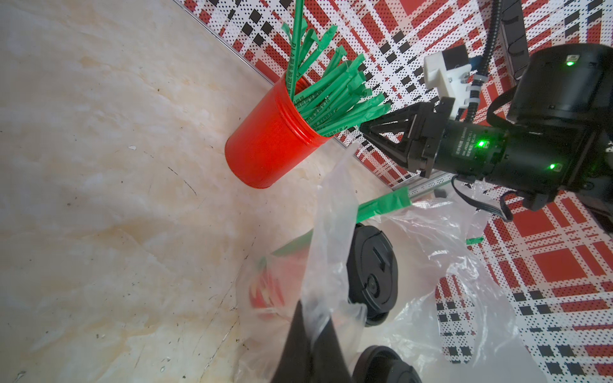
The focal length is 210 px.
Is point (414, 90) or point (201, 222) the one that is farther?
point (414, 90)

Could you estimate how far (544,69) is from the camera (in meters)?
0.196

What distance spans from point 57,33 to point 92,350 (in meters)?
0.320

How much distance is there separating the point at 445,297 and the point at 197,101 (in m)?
0.834

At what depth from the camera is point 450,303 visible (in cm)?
66.9

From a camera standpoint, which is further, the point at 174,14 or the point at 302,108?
the point at 174,14

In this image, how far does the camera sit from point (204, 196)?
0.297 meters

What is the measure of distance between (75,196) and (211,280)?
6.05 inches

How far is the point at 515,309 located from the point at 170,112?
0.877 meters

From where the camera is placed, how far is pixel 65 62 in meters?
0.242

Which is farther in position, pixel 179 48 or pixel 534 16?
pixel 534 16

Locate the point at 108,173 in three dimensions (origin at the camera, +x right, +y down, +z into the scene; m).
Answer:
(-0.215, -0.016, 0.230)

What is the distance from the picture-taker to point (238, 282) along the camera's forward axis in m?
0.284

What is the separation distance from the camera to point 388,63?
0.547m

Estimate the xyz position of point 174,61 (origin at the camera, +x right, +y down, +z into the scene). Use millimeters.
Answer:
(-221, -197, 352)

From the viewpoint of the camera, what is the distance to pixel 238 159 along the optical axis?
13.14 inches

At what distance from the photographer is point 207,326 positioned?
0.241 meters
